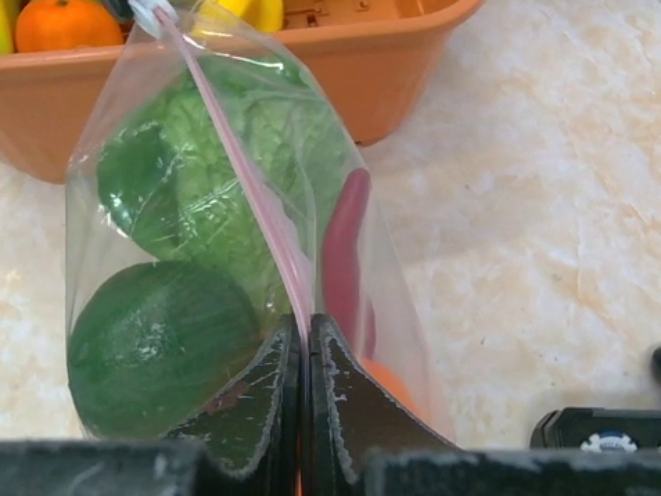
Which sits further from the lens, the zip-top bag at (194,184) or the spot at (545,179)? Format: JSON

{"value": "spot at (545,179)"}

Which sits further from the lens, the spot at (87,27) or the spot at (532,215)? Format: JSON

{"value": "spot at (532,215)"}

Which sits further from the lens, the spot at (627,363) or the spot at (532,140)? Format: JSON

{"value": "spot at (532,140)"}

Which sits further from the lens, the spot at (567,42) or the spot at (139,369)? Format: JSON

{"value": "spot at (567,42)"}

